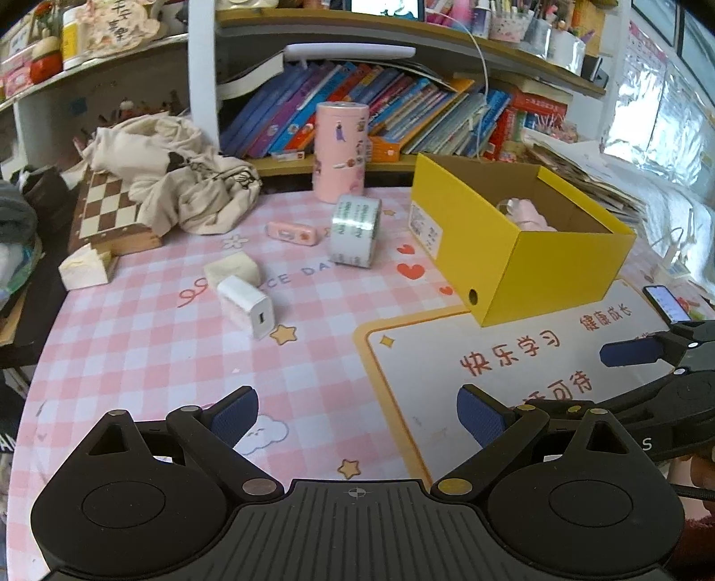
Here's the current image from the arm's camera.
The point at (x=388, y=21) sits 412 millimetres from the camera.
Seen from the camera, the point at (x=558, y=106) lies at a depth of 669 millimetres.
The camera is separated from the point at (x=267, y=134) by 560 millimetres.
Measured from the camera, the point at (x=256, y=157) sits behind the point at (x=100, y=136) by 273 millimetres.
